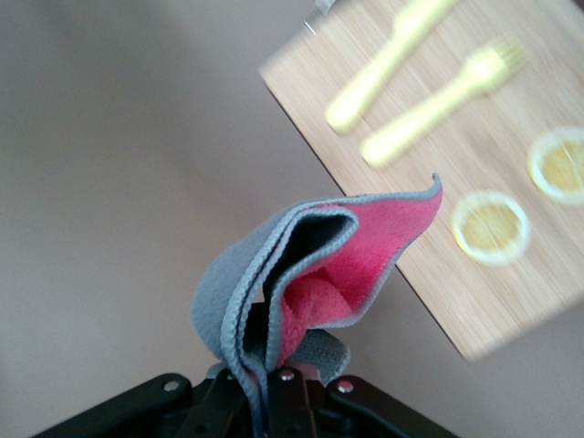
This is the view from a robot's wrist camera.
**Question:** Check if the spot at pixel (500, 180) is closer to camera than the spot at pixel (192, 169). Yes or no?
**Answer:** yes

**Question:** Check if the spot at pixel (196, 94) is closer to camera than the spot at pixel (381, 116). Yes or no?
**Answer:** no

**Question:** I want to know how far the spot at pixel (529, 405) is from the camera. Measure in metres. Number only.
**Answer:** 0.309

**Question:** What is the true 3D distance from the spot at pixel (195, 272) to the spot at pixel (196, 94)? Measure in metres. Number only.
**Answer:** 0.193

**Question:** I'd like the distance from the camera to the spot at pixel (195, 272). Measure in metres. Number only.
**Answer:** 0.384

**Question:** I want to know how far the spot at pixel (305, 53) is from the camera. Measure in metres. Number only.
**Answer:** 0.342

